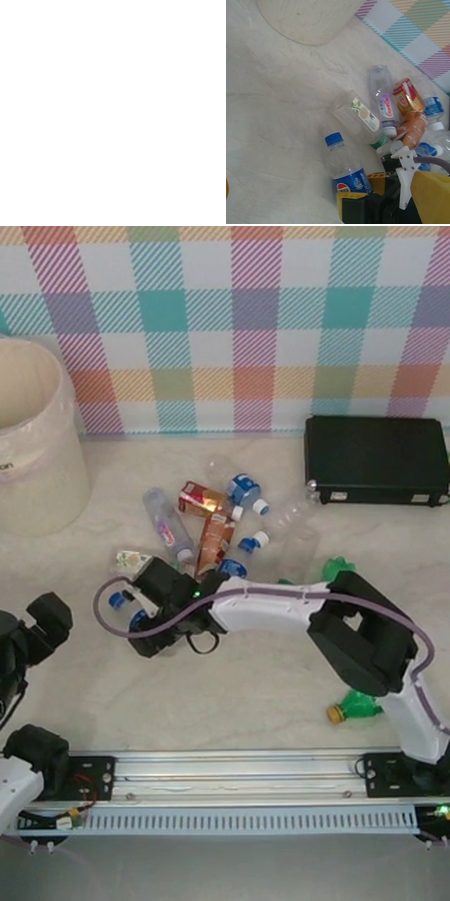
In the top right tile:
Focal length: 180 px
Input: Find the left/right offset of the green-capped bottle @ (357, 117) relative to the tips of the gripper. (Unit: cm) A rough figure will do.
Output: Best guess: 8 cm right.
